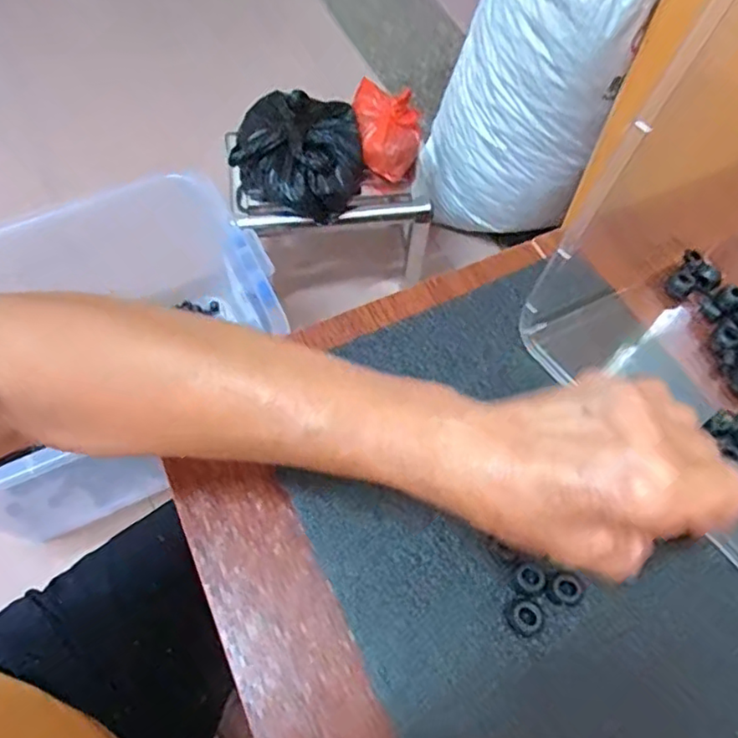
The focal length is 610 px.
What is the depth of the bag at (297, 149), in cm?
86.2
